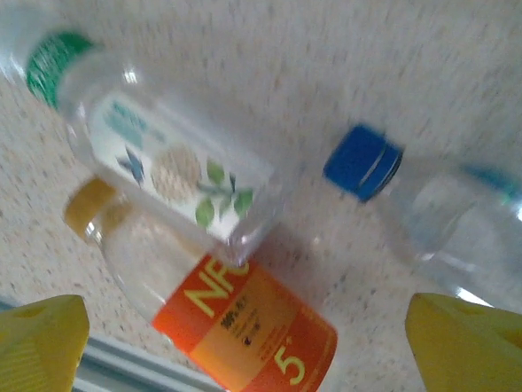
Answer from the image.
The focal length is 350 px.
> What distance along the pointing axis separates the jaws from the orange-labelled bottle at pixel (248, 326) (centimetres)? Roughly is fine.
4 cm
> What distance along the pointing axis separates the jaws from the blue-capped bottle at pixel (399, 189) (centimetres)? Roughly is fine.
9 cm
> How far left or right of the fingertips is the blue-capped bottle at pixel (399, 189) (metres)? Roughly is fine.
0.08 m right
